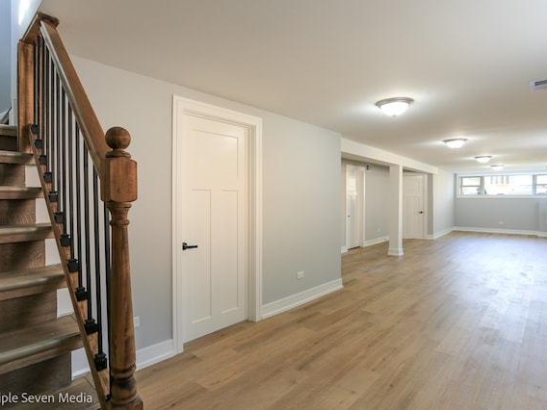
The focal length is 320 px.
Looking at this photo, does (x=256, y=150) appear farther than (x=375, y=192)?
No

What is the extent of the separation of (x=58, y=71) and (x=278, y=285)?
307 cm

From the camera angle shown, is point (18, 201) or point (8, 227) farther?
point (18, 201)

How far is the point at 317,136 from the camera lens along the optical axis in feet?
14.6

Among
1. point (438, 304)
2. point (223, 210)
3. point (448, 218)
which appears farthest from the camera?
point (448, 218)

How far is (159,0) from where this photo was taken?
65.4 inches

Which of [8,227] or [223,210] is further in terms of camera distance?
[223,210]

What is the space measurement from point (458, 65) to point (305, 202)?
2.34m

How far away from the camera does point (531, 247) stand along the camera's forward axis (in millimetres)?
8641

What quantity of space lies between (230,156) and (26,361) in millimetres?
2583

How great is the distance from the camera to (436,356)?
2.78 m

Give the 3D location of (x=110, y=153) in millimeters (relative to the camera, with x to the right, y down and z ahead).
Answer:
(-515, -163, 999)

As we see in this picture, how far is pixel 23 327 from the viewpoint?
4.55ft

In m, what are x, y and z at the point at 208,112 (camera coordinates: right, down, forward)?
(-0.64, -0.92, 3.12)

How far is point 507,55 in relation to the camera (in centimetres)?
222

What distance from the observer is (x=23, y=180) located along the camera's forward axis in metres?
2.00

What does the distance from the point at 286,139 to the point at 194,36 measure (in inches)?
82.0

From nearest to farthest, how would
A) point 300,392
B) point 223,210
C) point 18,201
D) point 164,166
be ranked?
point 18,201
point 300,392
point 164,166
point 223,210

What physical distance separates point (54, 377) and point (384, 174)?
9.80 metres

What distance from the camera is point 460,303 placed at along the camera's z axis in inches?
165

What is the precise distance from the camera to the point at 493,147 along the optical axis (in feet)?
20.5

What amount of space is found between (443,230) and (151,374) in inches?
452

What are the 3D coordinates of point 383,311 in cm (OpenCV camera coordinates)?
(137, 132, 391)
